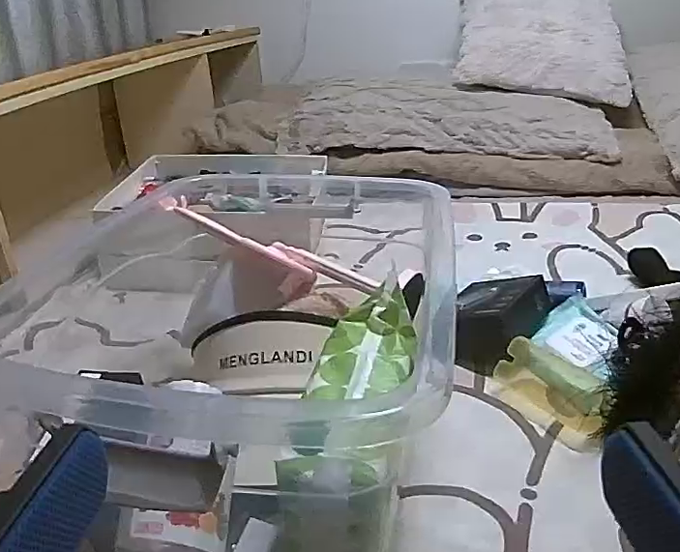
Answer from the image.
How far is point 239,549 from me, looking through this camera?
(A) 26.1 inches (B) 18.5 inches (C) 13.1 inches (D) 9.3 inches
C

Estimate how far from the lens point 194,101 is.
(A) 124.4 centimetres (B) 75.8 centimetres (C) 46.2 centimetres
A

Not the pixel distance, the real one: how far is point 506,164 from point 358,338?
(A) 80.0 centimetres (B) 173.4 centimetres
A

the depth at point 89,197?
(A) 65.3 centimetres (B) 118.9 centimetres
B

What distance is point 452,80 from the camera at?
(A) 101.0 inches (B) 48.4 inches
B

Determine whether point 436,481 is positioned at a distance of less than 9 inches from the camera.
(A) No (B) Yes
A

